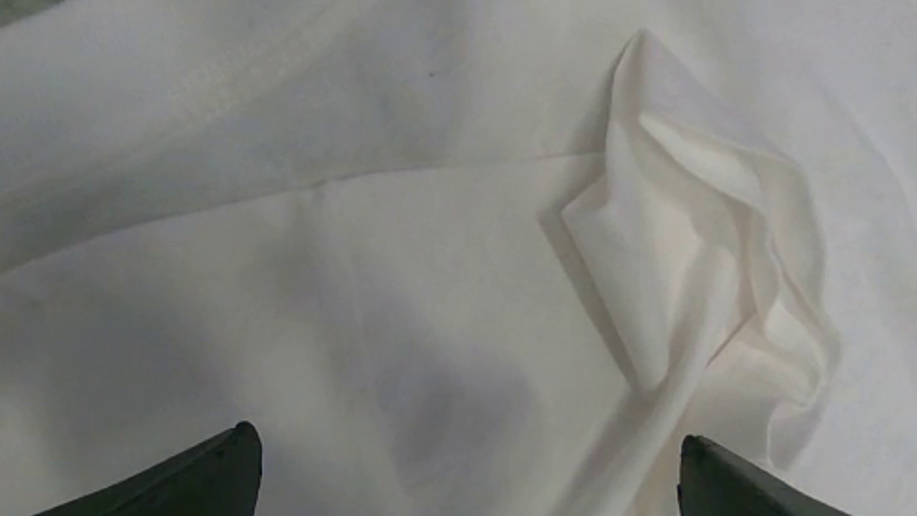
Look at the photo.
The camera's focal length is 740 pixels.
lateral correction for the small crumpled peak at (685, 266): Right
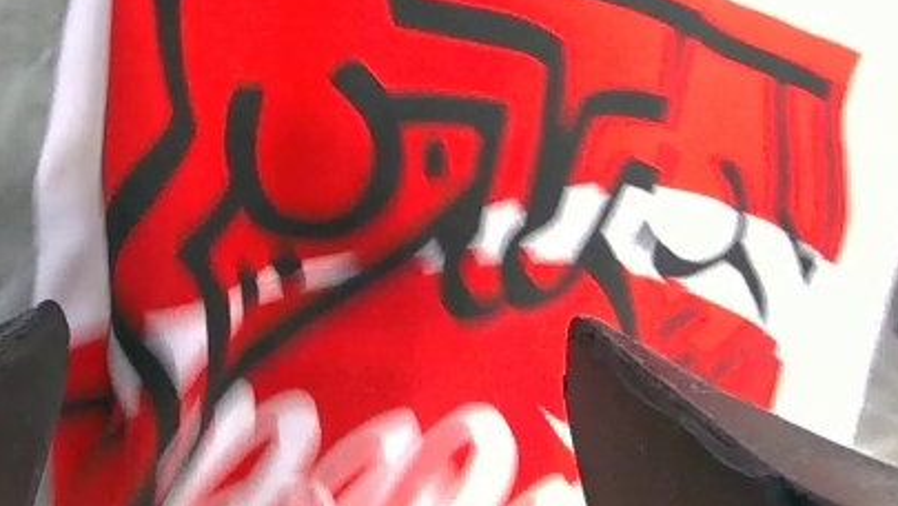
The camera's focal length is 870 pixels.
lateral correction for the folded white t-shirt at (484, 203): Right
